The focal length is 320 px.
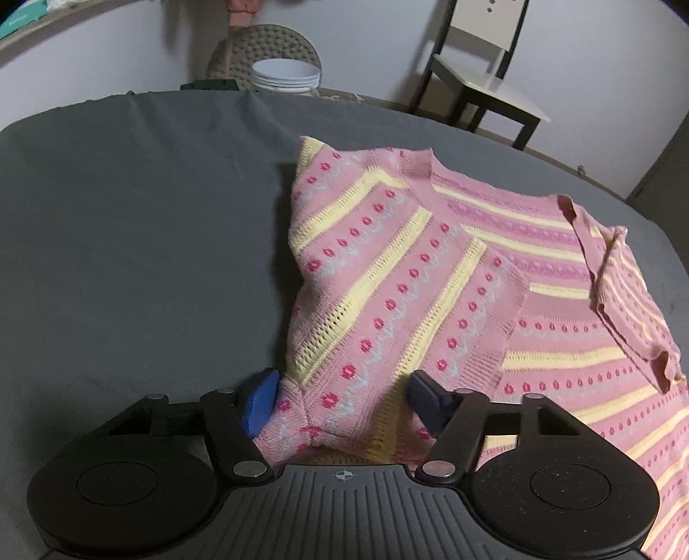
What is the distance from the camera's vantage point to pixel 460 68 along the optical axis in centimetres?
98.3

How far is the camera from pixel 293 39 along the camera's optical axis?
1052 millimetres

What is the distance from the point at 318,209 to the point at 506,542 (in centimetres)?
18.7

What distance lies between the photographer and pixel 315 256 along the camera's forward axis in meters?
0.173

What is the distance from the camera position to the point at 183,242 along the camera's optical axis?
0.190 metres

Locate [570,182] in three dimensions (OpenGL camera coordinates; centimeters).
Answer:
(37.1, 18.8, -41.2)

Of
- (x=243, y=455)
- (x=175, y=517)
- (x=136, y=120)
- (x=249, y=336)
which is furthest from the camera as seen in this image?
(x=136, y=120)

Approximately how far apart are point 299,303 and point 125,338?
0.103m

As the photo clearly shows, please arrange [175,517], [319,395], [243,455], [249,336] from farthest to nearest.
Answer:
[249,336] > [319,395] > [243,455] > [175,517]

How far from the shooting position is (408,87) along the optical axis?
4.277ft

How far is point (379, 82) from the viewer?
128.4 centimetres

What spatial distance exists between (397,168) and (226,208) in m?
0.141

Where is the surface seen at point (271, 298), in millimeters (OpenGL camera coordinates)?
(-43, -1, -185)

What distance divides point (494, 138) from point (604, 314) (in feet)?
5.496

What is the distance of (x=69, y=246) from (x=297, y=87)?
3.287 feet

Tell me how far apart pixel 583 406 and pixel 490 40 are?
1546mm

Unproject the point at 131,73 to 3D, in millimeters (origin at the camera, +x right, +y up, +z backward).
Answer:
(-623, 653, -610)

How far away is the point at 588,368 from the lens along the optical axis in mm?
201

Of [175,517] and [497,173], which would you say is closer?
[175,517]

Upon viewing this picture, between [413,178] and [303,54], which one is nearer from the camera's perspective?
[413,178]

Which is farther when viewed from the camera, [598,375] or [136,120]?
[136,120]

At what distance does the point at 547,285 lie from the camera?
0.235 metres

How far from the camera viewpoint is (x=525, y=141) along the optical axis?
1065mm
